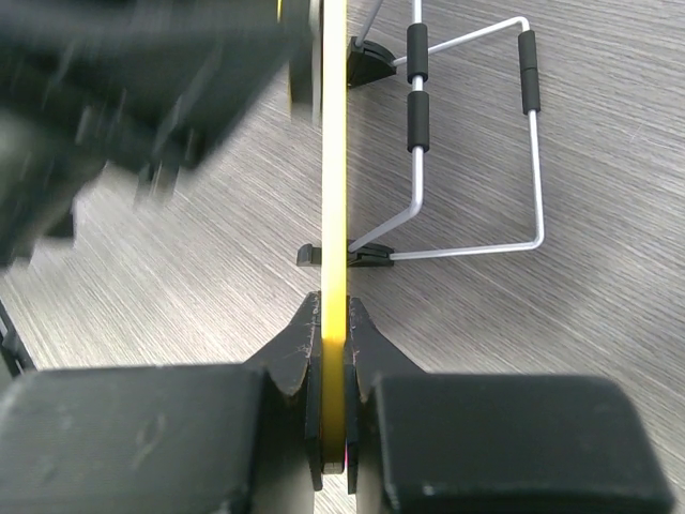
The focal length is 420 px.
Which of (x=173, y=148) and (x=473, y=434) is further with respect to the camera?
(x=173, y=148)

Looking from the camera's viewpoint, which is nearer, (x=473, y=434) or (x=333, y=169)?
(x=473, y=434)

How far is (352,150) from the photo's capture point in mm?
338

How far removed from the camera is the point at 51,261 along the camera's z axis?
518 millimetres

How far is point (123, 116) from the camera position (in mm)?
164

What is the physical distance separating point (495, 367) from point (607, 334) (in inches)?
2.60

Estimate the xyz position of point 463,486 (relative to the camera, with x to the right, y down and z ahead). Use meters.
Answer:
(0.010, 0.019, 0.034)

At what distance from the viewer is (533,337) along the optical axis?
25.4 centimetres

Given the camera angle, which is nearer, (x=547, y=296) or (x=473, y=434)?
(x=473, y=434)

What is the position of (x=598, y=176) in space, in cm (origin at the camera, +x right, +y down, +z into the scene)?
(15.5, -4.9, 25.2)

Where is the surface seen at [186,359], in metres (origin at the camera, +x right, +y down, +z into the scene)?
(-0.145, 0.095, 0.386)

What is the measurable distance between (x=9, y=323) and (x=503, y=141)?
63.6 cm

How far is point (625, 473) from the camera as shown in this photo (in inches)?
1.35

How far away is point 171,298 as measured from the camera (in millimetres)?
408

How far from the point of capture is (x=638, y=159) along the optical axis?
0.244 meters

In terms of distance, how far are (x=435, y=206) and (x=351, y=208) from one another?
0.218 feet

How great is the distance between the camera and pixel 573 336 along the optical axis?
0.244m

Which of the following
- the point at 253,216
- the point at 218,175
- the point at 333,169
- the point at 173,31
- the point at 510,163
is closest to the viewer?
the point at 333,169

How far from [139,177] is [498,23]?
10.50 inches

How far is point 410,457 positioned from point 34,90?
174 mm

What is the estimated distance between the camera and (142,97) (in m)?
0.165

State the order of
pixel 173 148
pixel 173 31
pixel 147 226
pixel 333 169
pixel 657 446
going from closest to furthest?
pixel 333 169 → pixel 173 31 → pixel 173 148 → pixel 657 446 → pixel 147 226

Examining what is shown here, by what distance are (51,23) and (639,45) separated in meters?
0.304
